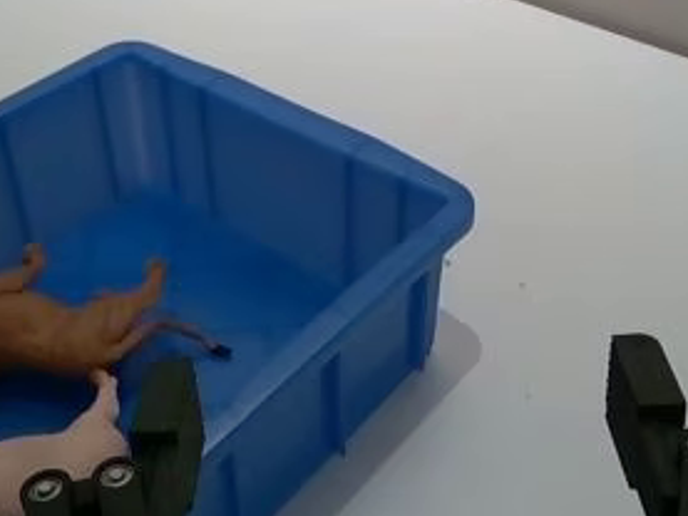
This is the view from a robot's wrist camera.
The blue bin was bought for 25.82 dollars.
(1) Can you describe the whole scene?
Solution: A blue plastic bin sits on a white surface, with a brown animal figure and a pale pink figure at the left. The brown figure lies on its side in the bin and has a thin tail with a dark tip. Two dark gripper jaws are visible near the bottom of the view, set wide apart.
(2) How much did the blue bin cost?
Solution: 25.82 dollars
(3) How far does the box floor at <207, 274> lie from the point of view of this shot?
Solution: 40.6 cm
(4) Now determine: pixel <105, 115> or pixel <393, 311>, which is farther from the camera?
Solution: pixel <105, 115>
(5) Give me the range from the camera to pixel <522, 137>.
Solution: 48.3 cm
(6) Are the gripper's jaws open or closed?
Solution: Open
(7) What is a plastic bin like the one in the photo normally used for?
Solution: Storing or carrying things
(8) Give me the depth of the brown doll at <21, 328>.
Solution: 34.2 cm
